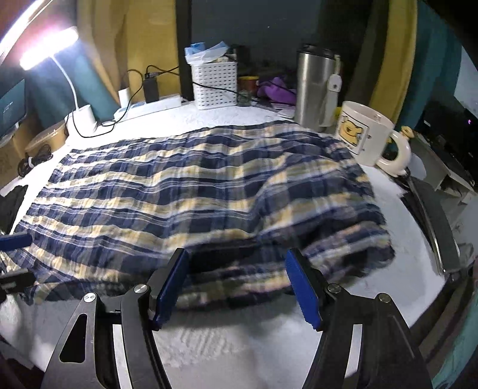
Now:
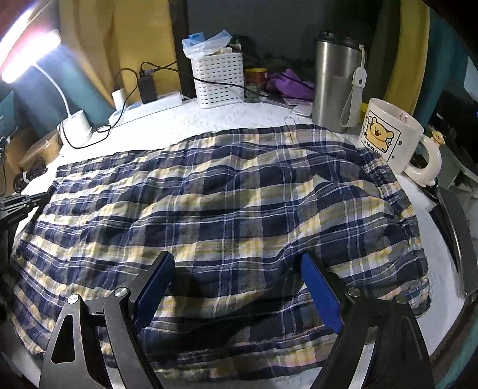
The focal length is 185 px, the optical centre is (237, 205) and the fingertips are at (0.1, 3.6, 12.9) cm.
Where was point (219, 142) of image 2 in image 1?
[214, 132]
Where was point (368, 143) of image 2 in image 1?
[341, 139]
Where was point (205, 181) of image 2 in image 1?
[202, 158]
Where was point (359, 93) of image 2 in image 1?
[334, 96]
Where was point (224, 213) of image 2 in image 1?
[216, 182]
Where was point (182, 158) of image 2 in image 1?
[184, 143]
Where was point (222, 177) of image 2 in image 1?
[214, 160]
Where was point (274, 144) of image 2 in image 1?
[256, 137]
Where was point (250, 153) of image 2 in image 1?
[236, 143]
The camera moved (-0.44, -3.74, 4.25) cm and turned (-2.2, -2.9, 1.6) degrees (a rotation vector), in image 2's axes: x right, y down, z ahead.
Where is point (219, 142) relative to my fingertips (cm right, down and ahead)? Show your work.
Match in image 1: (214, 132)
Lens distortion: too large to triangulate
Depth ~ 19.1 cm
Right of the camera ~ -1.9 cm
Down from the camera ~ -6.8 cm
Offset = (right, down, depth) - fingertips = (-1.9, -6.8, 19.1) - (0.1, 3.6, 12.9) = (-2.0, -10.4, 6.2) cm
Is that point where the fingertips would close? no
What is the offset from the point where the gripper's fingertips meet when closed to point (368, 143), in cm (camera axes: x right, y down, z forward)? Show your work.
Match in image 1: (341, 139)
Lens distortion: large, but it has little effect on this depth
With the camera's turn undone = (341, 139) rotated by (2.2, 2.9, -1.6) degrees = (353, 126)
Disparity in y = 126 - 143 = -17 px
Pixels from centre = 126 - 205 = -79 px
Depth = (focal length * move down - pixels from centre * move ahead) / disparity = (185 * (-3.74) - (-79) * 4.25) / (-17) = (-691.9 - (-335.75)) / (-17) = -356.15 / (-17) = 20.9 cm
Right of the camera ~ 19.1 cm
Down from the camera ~ -9.0 cm
Offset = (right, down, depth) - fingertips = (19.1, -9.0, 20.9) - (0.1, 3.6, 12.9) = (19.0, -12.6, 8.0) cm
Is that point where the fingertips would close? no
